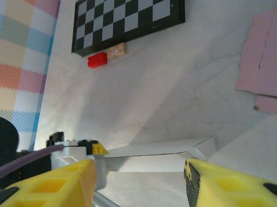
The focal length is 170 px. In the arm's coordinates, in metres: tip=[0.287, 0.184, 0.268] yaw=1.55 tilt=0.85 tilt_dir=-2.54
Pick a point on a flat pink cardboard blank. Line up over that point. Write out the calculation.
Flat pink cardboard blank: at (259, 56)
Where the gripper would land: (200, 151)
Offset right in the image: about 0.080 m
Offset up in the image: about 0.148 m
Image right, in the arm's axes = (cos(yaw), sin(yaw)) = (cos(1.55), sin(1.55)) = (0.021, 1.000)
Image up, in the arm's axes = (-sin(yaw), cos(yaw)) = (-1.000, 0.021)
Move = offset right * image right + offset up * image up = 0.080 * (0.021, 1.000) + 0.148 * (-1.000, 0.021) = (-0.146, 0.083) m
New position = tip + move = (0.287, 0.184) + (-0.146, 0.083) = (0.141, 0.267) m
Distance to move = sqrt((-0.146)^2 + 0.083^2) = 0.168 m
Already lined up (within 0.02 m)? 0.168 >= 0.02, so no
